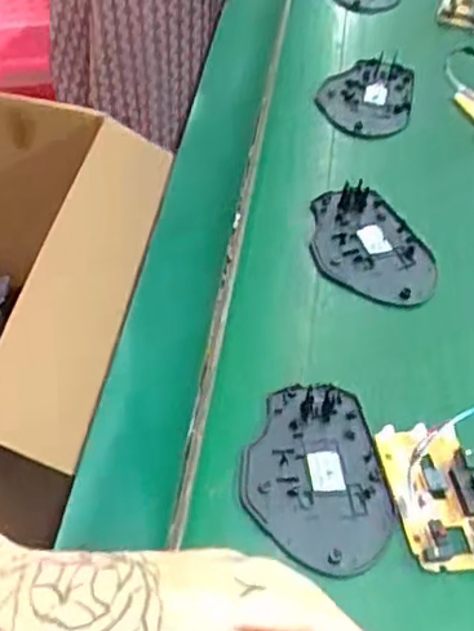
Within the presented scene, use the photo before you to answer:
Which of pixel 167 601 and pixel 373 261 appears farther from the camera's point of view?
pixel 373 261

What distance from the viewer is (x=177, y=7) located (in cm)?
124.3

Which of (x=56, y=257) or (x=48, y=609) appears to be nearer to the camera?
(x=48, y=609)

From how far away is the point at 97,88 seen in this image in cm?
129.5

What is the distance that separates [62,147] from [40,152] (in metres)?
0.024

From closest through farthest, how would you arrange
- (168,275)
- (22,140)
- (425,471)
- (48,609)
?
(48,609) < (425,471) < (168,275) < (22,140)

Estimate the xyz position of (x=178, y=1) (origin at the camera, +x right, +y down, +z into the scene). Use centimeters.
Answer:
(-9.4, -48.3, 123.9)

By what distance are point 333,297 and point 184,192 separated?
0.423ft

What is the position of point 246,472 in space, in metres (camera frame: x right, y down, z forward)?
(0.005, 0.081, 0.385)

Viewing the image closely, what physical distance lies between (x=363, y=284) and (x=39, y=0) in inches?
43.38

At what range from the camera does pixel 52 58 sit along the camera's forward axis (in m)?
1.313

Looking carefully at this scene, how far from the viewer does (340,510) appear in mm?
380

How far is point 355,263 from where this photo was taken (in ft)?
1.689

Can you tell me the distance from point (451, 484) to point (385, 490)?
3.5 cm

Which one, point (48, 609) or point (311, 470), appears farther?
point (311, 470)

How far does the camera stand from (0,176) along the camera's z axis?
0.785 metres

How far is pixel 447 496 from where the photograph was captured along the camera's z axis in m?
0.392

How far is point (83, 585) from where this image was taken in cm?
26.6

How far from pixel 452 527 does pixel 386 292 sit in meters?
0.171

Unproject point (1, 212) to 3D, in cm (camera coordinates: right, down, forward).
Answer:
(-26.4, -11.6, 85.1)

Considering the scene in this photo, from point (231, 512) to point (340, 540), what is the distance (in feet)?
0.177

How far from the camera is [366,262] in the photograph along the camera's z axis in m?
0.516

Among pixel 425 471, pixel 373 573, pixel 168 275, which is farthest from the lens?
pixel 168 275
